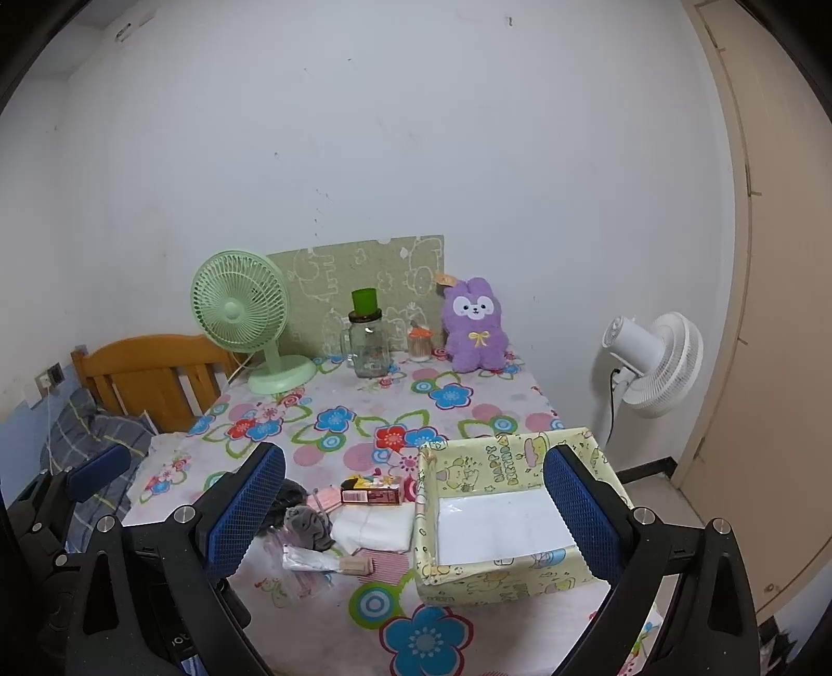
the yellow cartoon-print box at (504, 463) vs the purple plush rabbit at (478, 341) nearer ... yellow cartoon-print box
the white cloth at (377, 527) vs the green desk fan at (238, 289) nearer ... white cloth
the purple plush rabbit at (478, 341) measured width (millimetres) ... 122
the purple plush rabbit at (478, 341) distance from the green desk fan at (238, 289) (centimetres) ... 48.8
